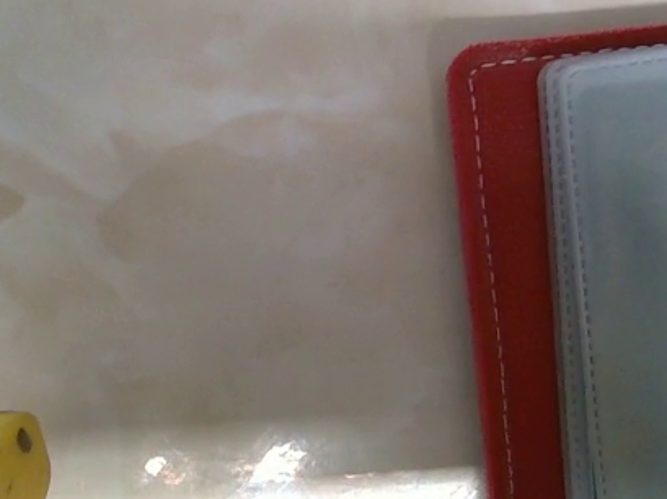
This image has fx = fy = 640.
Fingertips to the red card holder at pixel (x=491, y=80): how far?
a. 2 cm
b. 6 cm
c. 3 cm
b.
